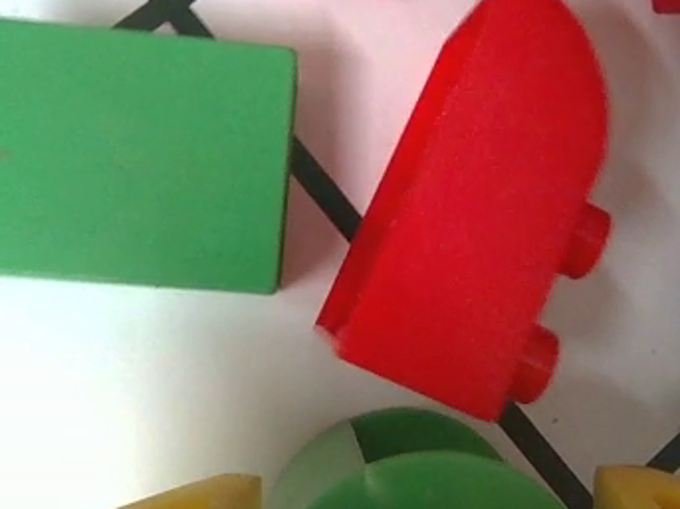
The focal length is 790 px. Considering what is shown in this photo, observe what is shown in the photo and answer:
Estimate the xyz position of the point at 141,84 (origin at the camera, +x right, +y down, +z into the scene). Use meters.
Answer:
(-0.024, -0.021, 0.098)

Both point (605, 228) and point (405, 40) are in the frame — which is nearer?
point (605, 228)

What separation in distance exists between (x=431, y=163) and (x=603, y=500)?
41 mm

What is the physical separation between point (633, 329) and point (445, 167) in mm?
50

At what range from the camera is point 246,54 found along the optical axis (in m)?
0.10

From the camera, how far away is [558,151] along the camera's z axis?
0.09 m

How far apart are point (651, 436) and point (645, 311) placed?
0.74 inches

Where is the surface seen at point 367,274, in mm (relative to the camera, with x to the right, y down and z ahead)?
(3, 2, 86)

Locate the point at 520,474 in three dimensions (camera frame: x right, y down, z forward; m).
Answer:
(0.019, 0.023, 0.082)

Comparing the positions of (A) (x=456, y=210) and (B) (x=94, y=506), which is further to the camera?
(B) (x=94, y=506)

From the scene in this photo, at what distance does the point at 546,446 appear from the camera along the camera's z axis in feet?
0.38

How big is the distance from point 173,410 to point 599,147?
0.07 meters

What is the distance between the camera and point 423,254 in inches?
3.32

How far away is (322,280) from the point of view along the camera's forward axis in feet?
0.37

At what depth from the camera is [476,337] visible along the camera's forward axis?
84mm

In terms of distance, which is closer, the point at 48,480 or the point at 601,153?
the point at 601,153

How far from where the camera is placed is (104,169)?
0.10m

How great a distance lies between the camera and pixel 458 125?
0.278 ft

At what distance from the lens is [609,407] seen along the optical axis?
0.12 m
